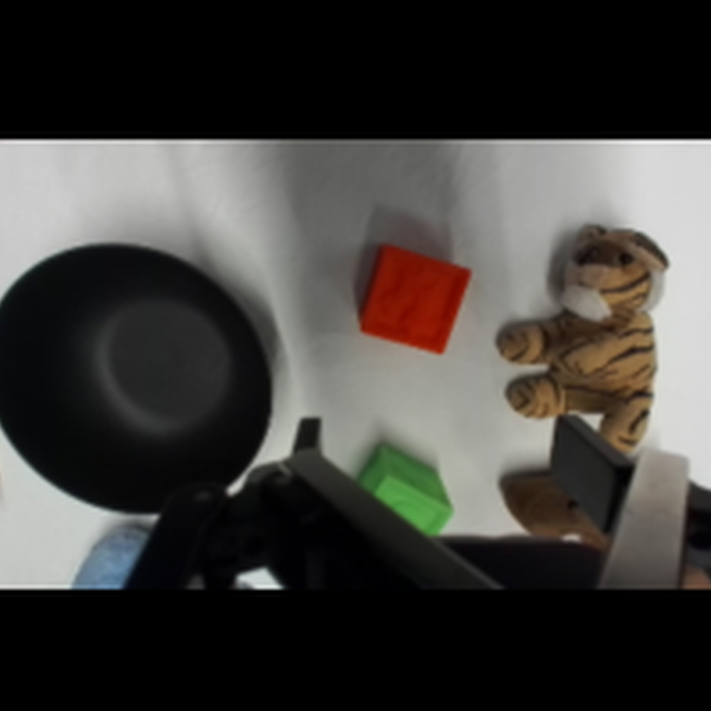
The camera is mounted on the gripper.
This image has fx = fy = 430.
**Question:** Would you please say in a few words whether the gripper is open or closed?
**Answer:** The gripper is open.

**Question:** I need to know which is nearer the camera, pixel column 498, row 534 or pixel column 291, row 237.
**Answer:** Pixel column 291, row 237

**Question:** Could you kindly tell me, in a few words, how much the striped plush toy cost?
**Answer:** Sorry, I can't tell its price.

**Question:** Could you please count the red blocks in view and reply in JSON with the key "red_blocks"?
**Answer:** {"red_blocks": 1}

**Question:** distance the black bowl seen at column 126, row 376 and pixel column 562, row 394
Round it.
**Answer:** 32 centimeters

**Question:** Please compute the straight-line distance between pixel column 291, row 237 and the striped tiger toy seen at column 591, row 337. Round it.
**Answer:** 21 centimeters

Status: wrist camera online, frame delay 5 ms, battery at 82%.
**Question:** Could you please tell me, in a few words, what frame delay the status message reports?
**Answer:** 5 ms

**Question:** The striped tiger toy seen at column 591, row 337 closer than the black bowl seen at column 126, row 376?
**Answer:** Yes

